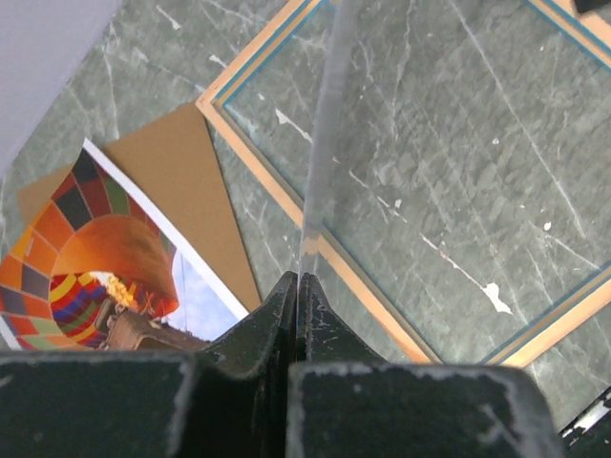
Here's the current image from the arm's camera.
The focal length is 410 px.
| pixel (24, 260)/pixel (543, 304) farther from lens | Pixel (24, 260) |
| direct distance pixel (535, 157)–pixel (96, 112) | 52.9cm |
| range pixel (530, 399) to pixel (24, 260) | 67.3cm |
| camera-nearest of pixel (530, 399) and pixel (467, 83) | Pixel (530, 399) |
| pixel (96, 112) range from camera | 55.0cm |
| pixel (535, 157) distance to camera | 38.7cm |
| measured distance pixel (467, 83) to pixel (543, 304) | 22.9cm |
